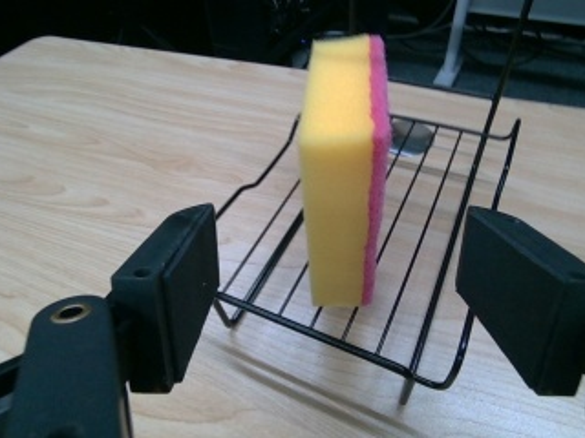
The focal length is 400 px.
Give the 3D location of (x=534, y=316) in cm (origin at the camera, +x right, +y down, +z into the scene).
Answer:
(4.5, 1.8, 7.2)

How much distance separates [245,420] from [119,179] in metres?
0.236

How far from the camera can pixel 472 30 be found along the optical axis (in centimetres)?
171.1

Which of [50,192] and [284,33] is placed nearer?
[50,192]

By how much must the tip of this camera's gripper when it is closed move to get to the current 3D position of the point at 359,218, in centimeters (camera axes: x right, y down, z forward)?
(1.2, -0.7, 3.6)

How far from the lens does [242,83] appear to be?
0.434 m

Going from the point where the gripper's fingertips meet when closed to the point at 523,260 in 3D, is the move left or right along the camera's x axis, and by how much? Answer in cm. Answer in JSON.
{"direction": "right", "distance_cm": 3.2}

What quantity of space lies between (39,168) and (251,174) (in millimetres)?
205

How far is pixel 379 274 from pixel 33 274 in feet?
0.803

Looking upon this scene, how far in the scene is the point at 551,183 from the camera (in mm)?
288

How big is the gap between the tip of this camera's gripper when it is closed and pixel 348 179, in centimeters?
3.1

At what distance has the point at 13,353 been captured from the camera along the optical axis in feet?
0.823

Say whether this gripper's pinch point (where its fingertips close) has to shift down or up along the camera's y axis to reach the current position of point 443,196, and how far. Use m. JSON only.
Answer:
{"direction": "up", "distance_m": 0.024}

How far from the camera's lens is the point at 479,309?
8.9cm

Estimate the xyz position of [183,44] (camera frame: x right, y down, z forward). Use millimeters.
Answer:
(-374, -604, 1381)

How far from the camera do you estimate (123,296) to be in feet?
0.229

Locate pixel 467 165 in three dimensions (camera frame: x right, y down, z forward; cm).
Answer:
(13.9, -4.3, 31.1)

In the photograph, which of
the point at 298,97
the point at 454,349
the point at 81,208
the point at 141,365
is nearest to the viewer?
the point at 141,365

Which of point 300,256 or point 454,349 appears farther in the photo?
point 300,256

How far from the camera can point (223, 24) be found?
4.202 feet

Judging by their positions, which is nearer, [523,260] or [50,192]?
[523,260]

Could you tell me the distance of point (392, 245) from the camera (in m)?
0.269

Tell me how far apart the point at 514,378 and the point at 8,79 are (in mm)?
615

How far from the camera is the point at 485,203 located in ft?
0.927

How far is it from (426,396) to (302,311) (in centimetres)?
8.4

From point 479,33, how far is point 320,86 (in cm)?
192.7

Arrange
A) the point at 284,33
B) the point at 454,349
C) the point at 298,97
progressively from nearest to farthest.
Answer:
the point at 454,349
the point at 298,97
the point at 284,33
